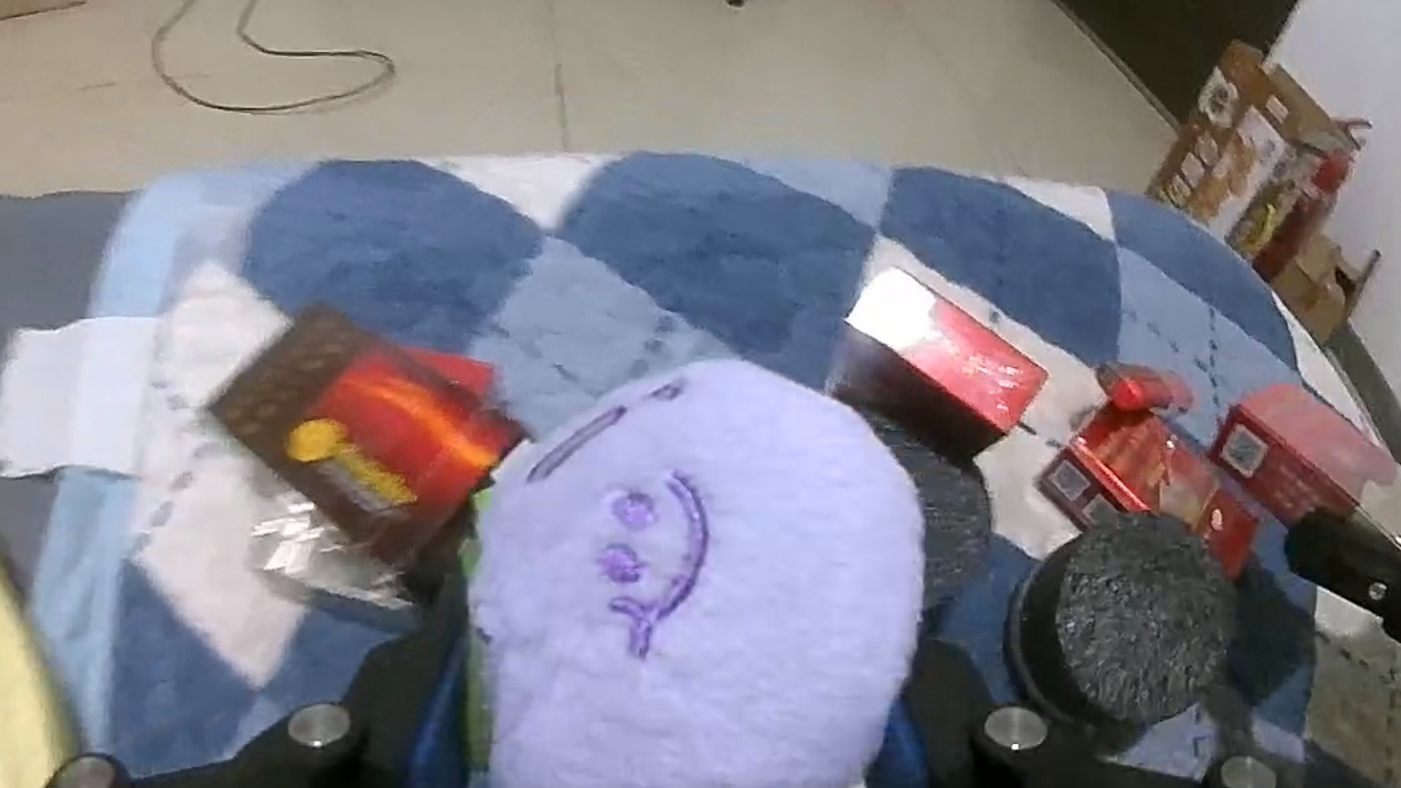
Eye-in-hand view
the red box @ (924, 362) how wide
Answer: 3.5 centimetres
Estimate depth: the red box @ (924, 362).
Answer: 20.9 centimetres
